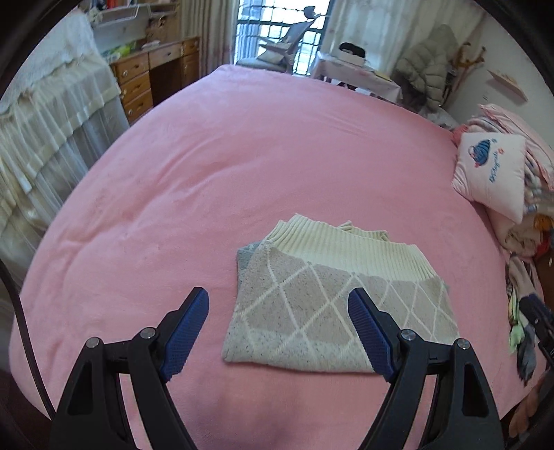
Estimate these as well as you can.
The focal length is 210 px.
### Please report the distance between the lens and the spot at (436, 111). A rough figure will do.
Around 1.22 metres

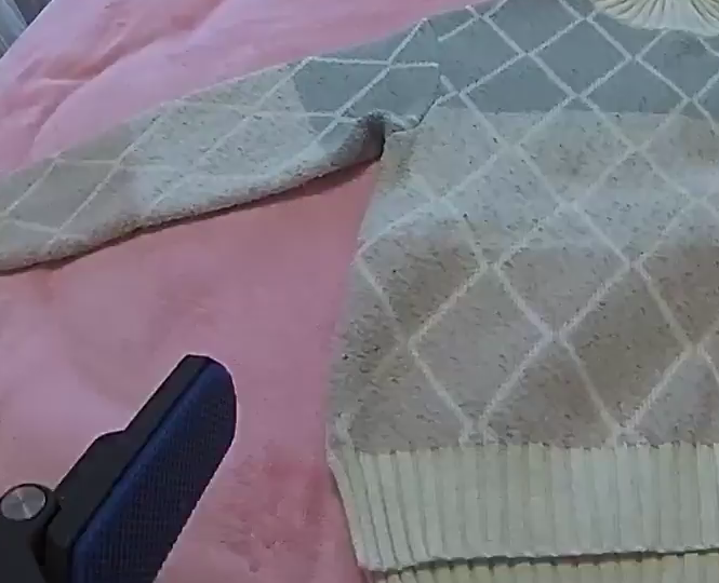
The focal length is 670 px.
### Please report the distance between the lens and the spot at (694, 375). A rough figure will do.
Around 0.33 metres

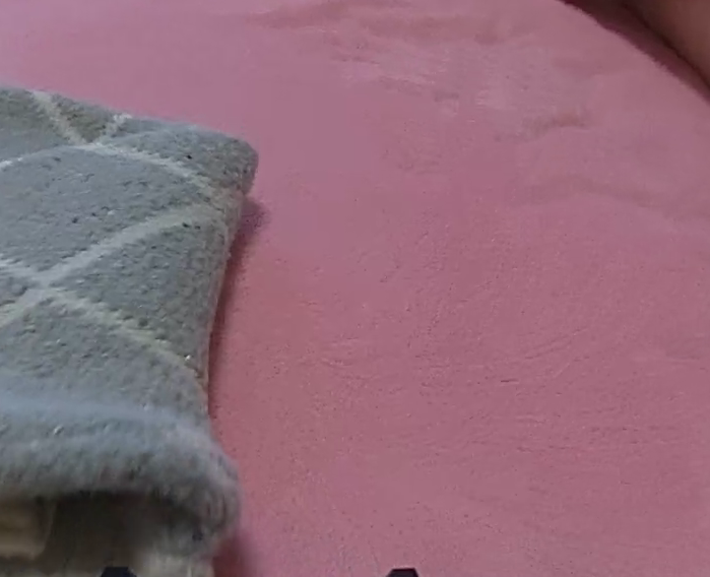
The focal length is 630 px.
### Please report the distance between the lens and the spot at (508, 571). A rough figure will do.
Around 0.15 metres

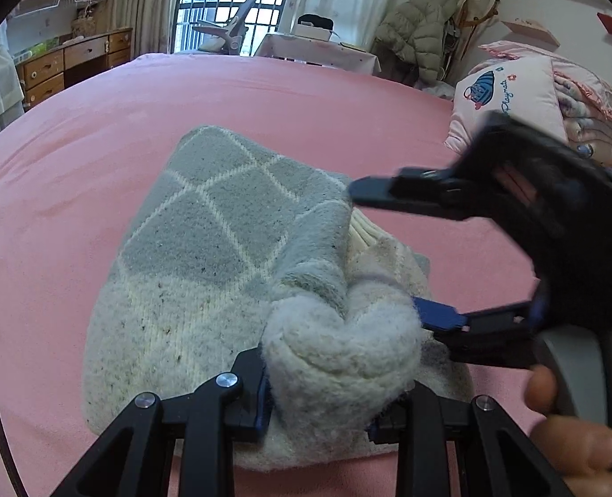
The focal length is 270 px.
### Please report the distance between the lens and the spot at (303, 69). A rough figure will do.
Around 0.94 metres

